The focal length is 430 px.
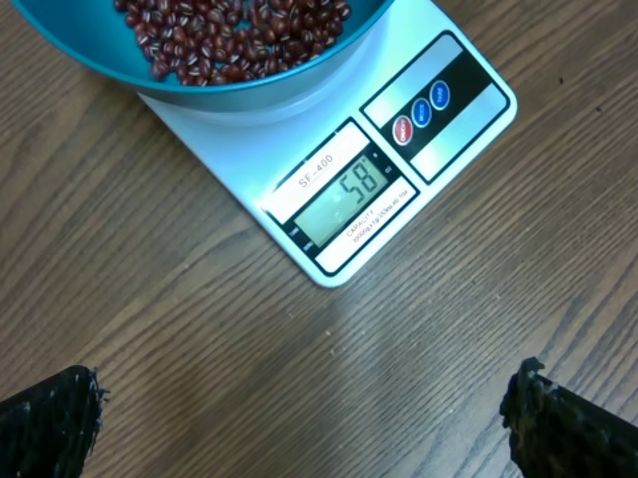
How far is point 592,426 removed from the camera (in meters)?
0.072

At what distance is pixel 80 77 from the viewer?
24.8 cm

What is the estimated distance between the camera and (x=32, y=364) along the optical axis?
0.232 meters

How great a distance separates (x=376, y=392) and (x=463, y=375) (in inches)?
1.93

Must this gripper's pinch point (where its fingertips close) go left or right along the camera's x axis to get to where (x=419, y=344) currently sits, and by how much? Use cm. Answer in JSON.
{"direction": "right", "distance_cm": 5.9}

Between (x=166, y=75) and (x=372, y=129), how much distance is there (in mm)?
107

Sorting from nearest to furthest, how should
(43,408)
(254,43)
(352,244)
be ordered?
(43,408) < (254,43) < (352,244)

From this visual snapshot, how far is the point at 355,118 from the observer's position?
0.750ft

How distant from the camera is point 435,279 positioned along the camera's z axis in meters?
0.244

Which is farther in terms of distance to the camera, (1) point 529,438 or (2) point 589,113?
(2) point 589,113

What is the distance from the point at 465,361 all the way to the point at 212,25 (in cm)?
21.9

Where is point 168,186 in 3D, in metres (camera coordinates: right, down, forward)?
(-0.086, -0.030, 0.244)

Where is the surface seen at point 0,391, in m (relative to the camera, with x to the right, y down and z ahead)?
(-0.175, 0.083, 0.230)

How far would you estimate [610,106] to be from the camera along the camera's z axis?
0.257 m

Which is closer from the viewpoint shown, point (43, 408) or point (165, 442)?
point (43, 408)

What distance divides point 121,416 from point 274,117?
0.181m

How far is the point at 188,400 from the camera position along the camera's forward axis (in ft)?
0.763

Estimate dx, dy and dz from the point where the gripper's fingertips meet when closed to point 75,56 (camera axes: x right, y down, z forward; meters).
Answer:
(-0.080, -0.096, 0.048)

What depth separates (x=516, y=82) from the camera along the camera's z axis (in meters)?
0.257

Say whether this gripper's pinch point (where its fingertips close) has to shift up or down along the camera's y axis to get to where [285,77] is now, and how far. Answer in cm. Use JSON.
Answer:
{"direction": "up", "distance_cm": 8.9}

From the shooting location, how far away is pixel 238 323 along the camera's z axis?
0.238 m

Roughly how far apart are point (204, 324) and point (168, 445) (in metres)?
0.067

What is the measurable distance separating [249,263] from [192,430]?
3.77 inches

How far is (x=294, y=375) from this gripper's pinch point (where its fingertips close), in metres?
0.147

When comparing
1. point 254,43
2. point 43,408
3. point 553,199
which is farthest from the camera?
point 553,199

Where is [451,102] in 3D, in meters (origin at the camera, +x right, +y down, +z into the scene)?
(0.072, -0.074, 0.235)
